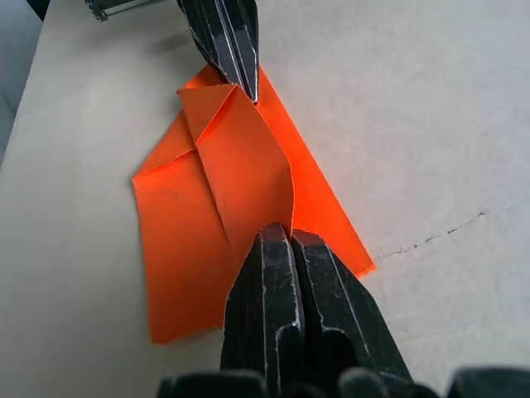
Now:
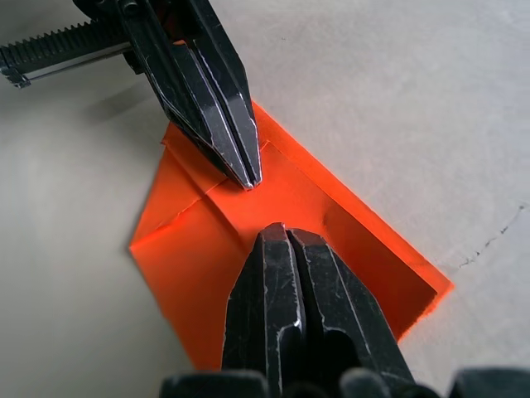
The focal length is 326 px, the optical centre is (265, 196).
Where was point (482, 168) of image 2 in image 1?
[457, 169]
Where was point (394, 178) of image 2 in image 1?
[364, 162]
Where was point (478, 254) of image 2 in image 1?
[415, 246]
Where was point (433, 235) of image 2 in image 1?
[379, 220]
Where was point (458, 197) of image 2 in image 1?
[419, 191]
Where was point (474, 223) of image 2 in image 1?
[424, 218]
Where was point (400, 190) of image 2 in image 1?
[365, 174]
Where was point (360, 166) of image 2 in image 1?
[338, 146]
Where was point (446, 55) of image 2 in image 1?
[472, 49]
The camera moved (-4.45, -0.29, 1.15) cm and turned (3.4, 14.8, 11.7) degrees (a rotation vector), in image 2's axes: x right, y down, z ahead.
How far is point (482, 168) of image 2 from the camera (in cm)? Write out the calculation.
Same point in image 1: (457, 169)
Lens distortion: small
With the camera's turn undone = (457, 169) rotated by (-3.4, -14.8, -11.7) degrees = (350, 164)
Shift in x = 350 − 482 = -132 px
Pixels from centre = 350 − 265 = 85 px
Depth = (focal length × move right − pixels from centre × move ahead) / shift = (326 × (-4.45) − 85 × 1.15) / (-132) = (-1450.7 − 97.75) / (-132) = -1548.45 / (-132) = 11.7 cm
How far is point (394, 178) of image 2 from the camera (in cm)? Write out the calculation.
Same point in image 1: (364, 162)
Lens distortion: small
With the camera's turn undone = (364, 162) rotated by (-3.4, -14.8, -11.7) degrees = (271, 172)
Shift in x = 271 − 394 = -123 px
Pixels from centre = 271 − 265 = 6 px
Depth = (focal length × move right − pixels from centre × move ahead) / shift = (326 × (-4.45) − 6 × 1.15) / (-123) = (-1450.7 − 6.9) / (-123) = -1457.6 / (-123) = 11.9 cm
